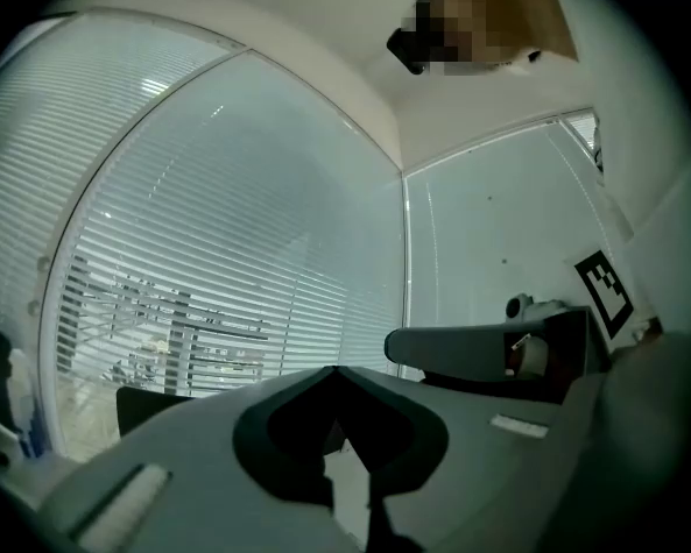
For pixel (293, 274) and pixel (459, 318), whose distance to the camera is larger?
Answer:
pixel (459, 318)
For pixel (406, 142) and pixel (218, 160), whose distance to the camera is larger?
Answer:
pixel (406, 142)
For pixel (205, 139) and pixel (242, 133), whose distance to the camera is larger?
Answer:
pixel (242, 133)
